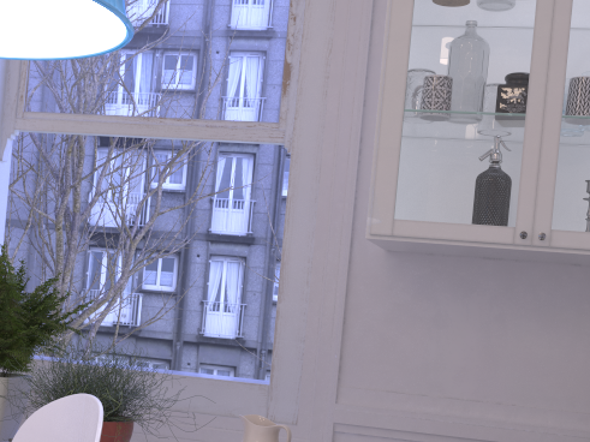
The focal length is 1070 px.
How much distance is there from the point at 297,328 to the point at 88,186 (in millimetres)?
4028

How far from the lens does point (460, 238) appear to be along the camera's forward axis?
2.68 meters

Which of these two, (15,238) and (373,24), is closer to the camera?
(373,24)

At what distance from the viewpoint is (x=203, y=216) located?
6752 millimetres

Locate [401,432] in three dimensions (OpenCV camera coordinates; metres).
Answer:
(0.31, 0.61, 3.04)

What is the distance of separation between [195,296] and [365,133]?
12.2 feet

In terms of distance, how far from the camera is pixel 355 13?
10.5ft

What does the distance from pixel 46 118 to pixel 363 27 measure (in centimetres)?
111

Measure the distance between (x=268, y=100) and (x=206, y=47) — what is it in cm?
27

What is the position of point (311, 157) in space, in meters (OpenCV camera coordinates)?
(0.05, -0.19, 3.23)

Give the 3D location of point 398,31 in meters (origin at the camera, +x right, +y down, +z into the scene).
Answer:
(0.26, -0.48, 2.77)

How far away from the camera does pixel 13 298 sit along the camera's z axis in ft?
8.91

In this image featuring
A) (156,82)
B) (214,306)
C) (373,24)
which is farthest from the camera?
(214,306)

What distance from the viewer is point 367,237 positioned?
2.74m

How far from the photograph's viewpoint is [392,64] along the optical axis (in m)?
2.77

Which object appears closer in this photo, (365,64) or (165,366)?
(365,64)

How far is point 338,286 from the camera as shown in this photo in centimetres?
313

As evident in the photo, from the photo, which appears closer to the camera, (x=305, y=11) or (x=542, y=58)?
(x=542, y=58)

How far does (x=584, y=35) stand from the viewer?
268cm

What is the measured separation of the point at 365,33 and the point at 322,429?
1.17m

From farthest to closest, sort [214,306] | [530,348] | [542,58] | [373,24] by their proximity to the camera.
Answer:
[214,306], [373,24], [530,348], [542,58]

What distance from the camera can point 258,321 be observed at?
21.7ft

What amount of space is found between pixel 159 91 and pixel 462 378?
1.34 metres
